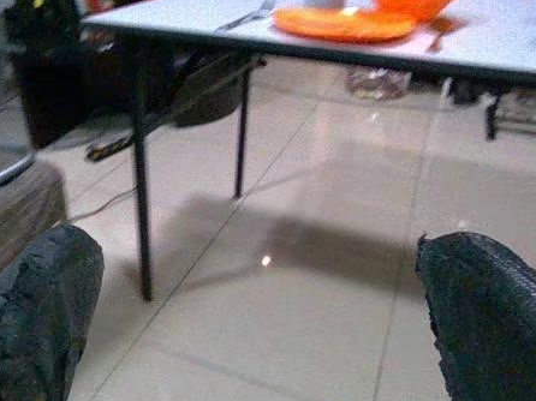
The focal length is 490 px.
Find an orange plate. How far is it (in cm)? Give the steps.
Pixel: (326, 24)
Edges: (274, 23), (412, 29)
Size in pixels = sqrt((412 - 274)^2 + (29 - 23)^2) = 138 px
Physical size: about 20.4 cm
Distance from the camera = focal length * physical size / size in pixels = 490 * 20.4 / 138 = 72.4 cm
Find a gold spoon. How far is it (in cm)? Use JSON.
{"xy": [442, 24], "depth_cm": 80.1}
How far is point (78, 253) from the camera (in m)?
0.087
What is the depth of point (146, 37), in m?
0.804
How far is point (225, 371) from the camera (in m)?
1.005
